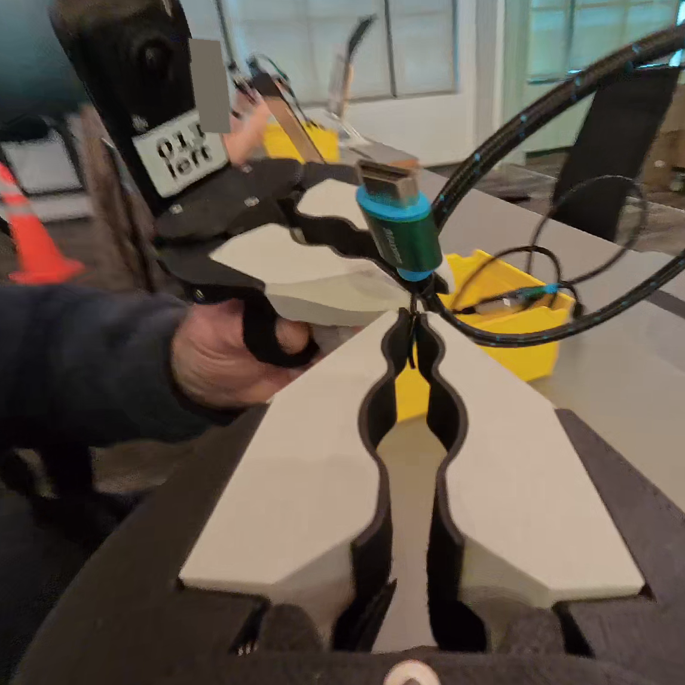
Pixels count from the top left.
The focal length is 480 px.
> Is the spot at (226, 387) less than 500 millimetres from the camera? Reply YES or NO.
YES.
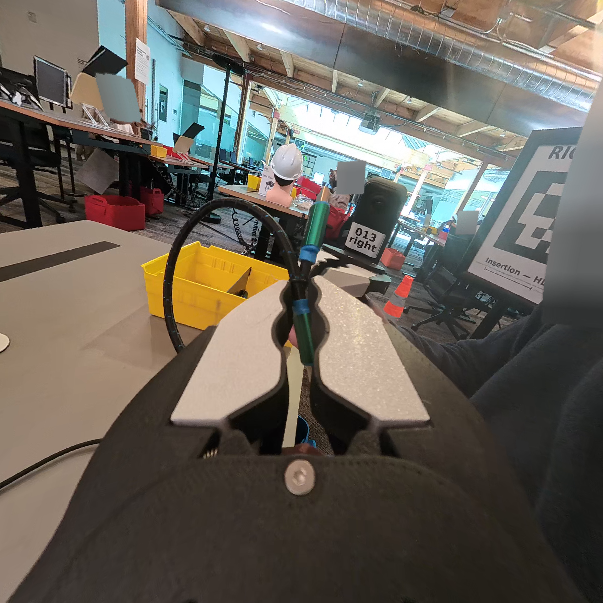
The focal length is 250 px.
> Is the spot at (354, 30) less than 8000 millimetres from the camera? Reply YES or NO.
YES.
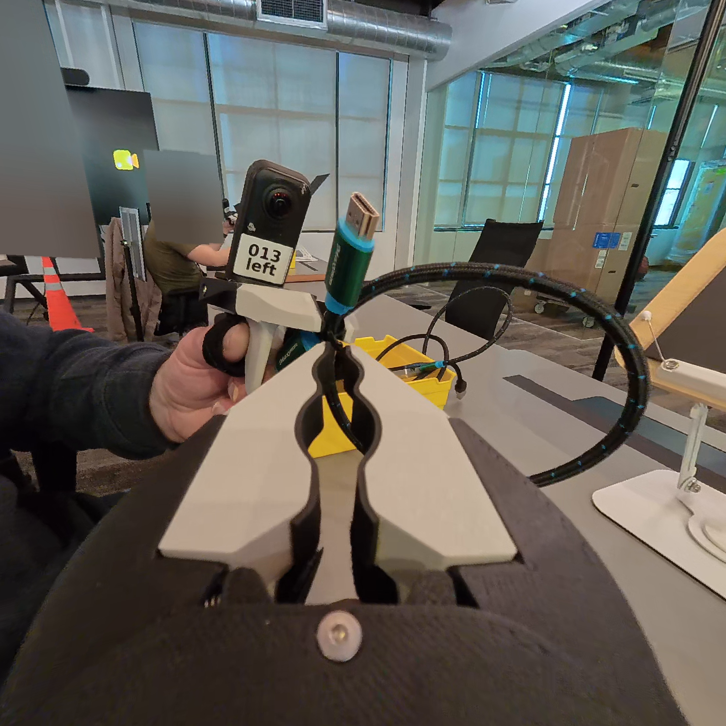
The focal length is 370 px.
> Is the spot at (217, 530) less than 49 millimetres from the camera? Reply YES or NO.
NO.
